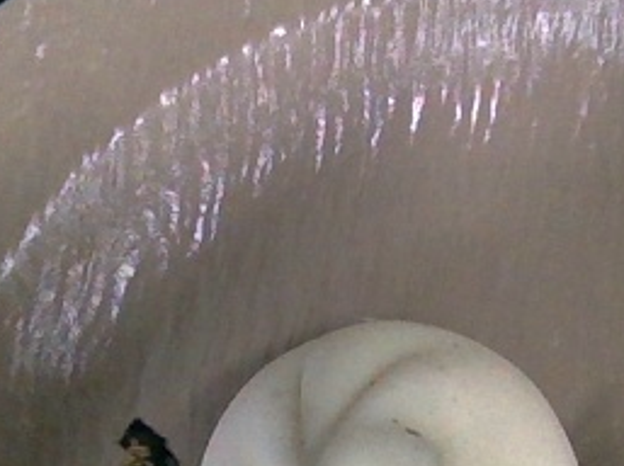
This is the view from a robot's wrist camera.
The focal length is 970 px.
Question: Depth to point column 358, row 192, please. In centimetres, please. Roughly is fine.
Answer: Approximately 15 cm.

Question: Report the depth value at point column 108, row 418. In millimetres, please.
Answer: It's roughly 149 mm from the lens.

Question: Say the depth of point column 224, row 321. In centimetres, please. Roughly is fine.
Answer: I'd estimate 15 cm.

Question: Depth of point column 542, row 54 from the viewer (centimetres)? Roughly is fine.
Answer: Approximately 15 cm.

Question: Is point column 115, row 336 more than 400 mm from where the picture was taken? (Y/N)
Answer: N.

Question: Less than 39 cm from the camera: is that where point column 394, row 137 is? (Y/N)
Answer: Y.

